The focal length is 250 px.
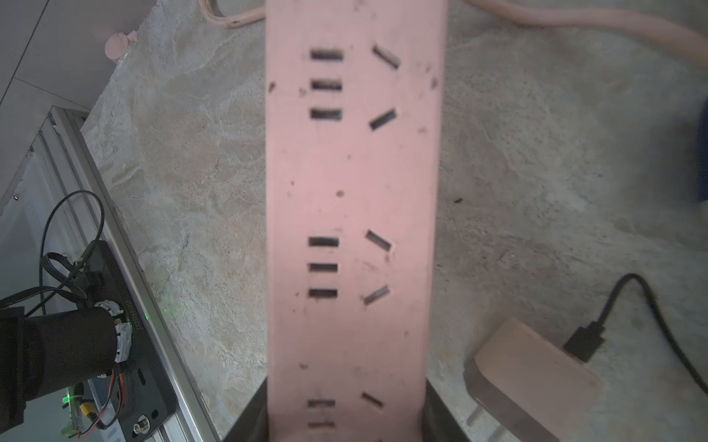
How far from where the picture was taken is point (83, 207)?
0.981 feet

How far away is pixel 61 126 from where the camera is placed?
0.322m

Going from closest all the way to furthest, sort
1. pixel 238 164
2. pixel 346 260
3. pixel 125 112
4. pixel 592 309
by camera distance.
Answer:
pixel 346 260 < pixel 592 309 < pixel 238 164 < pixel 125 112

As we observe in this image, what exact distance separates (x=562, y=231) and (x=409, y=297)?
0.130 meters

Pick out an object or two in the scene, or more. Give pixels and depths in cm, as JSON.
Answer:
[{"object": "adapter", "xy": [532, 371], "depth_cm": 11.9}, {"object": "pink power strip", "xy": [353, 172], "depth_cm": 6.1}]

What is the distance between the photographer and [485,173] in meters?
0.153

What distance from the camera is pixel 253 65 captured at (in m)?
0.223

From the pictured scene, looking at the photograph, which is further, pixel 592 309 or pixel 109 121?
pixel 109 121

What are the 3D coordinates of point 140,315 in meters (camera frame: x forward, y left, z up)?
(0.257, 0.210, -0.078)

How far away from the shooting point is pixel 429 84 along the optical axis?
5.9cm

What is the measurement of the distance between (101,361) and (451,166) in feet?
1.100

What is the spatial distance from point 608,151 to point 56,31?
0.530 meters

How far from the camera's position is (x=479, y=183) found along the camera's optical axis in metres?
0.154

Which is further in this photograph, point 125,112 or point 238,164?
point 125,112

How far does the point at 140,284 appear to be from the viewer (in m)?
0.266

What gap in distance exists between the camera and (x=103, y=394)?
25.6cm

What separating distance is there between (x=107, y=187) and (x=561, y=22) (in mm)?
440

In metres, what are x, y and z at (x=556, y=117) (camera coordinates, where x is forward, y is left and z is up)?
(0.141, -0.122, 0.062)
